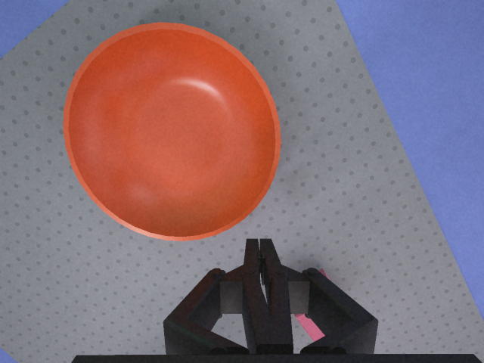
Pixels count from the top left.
Your fingertips get to the bowl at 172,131 if you move the hand 5.6 centimetres to the left, 7.0 centimetres up and 2.8 centimetres forward.
The end effector reaches the surface at 380,208 with its fingertips after moving 8.9 centimetres to the right, 1.6 centimetres up and 3.4 centimetres forward.
Seen from the wrist camera, the surface at 262,132 sits off the gripper axis vertically, at 7.1 centimetres up.
Only counting the approach direction, the surface at 262,132 is forward of the fingertip plane by 1.3 centimetres.
The lateral correction needed for the surface at 323,238 is to the right.
